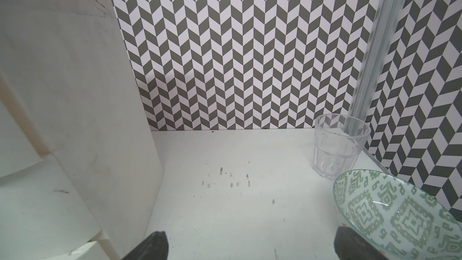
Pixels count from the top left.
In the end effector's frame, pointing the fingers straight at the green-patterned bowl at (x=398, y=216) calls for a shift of 0.202 m to the right and 0.099 m down.
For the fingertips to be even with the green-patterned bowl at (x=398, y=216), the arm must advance 0.094 m.
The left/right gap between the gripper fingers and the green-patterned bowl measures 0.202 m to the right.
